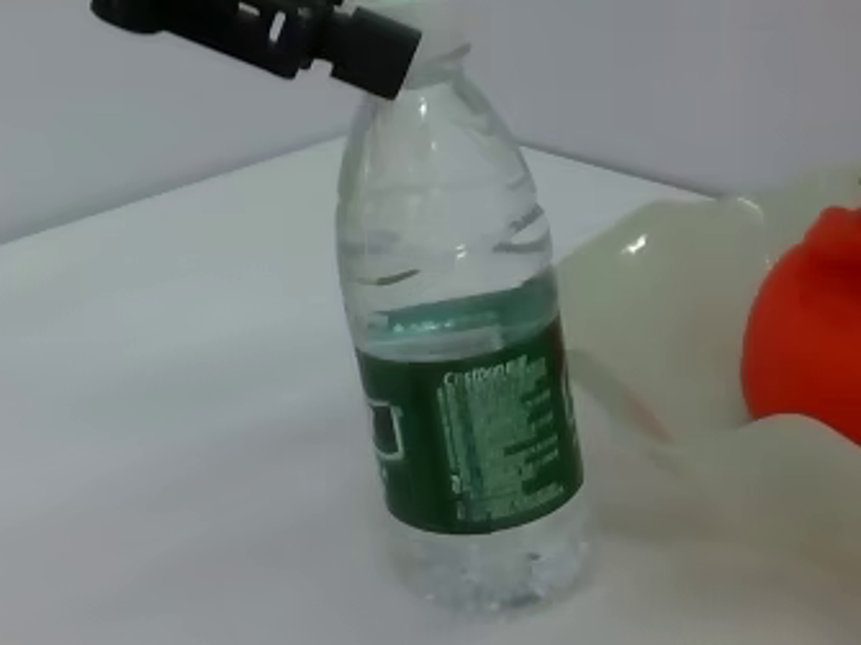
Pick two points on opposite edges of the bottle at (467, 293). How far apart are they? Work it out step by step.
Actual size ~ 5.7 cm
Edges: (348, 310), (554, 281)
Size in pixels = sqrt((554 - 348)**2 + (310 - 281)**2) = 208 px
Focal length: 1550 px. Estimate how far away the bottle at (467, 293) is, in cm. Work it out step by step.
Distance = focal length * actual size / size in pixels = 1550 * 5.7 / 208 = 42.5 cm
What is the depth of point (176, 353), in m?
0.687
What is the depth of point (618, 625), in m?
0.433
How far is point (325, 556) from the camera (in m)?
0.498
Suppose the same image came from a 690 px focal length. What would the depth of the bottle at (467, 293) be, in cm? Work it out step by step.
Distance = focal length * actual size / size in pixels = 690 * 5.7 / 208 = 18.9 cm
